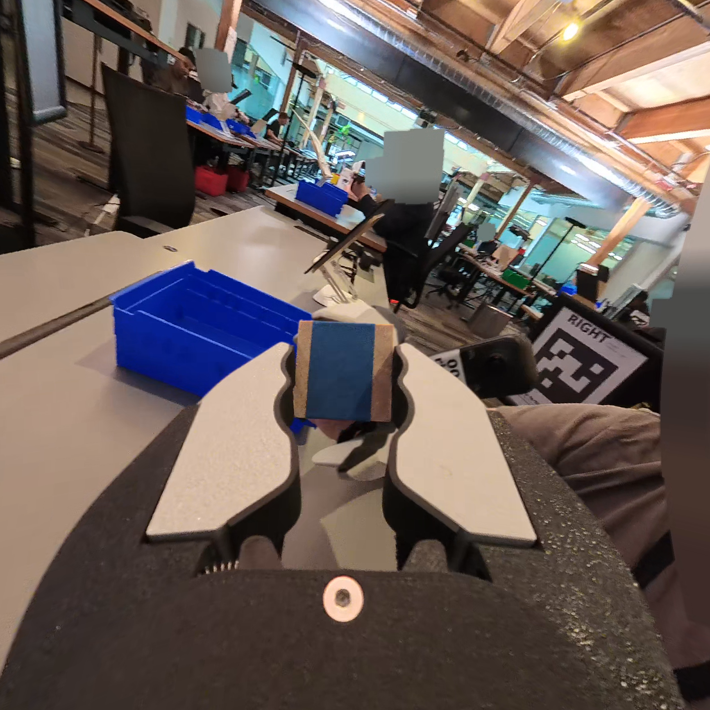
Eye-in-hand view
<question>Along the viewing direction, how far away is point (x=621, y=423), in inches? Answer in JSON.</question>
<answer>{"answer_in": 15.0}</answer>
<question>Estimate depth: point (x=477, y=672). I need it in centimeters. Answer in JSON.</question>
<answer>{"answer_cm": 4.1}</answer>
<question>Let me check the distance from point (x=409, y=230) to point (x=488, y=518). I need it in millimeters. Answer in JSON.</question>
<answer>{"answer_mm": 2312}</answer>
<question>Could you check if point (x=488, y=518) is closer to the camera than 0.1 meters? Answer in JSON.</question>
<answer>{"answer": true}</answer>
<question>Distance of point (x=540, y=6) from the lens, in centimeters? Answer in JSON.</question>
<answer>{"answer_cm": 360.1}</answer>
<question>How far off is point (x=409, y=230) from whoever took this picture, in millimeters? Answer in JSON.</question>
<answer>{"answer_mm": 2196}</answer>
